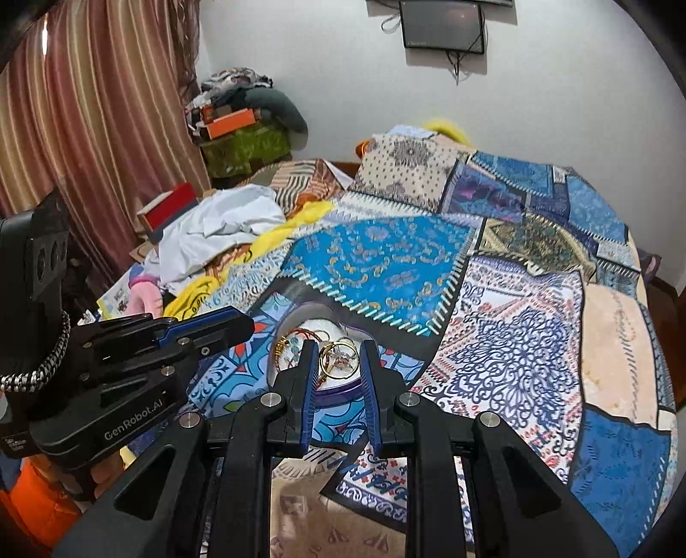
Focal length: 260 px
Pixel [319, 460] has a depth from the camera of 157 millimetres.
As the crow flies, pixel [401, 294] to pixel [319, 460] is 201 millimetres.
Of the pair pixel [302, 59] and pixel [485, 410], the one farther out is pixel [302, 59].
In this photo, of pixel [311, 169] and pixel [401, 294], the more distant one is pixel [311, 169].
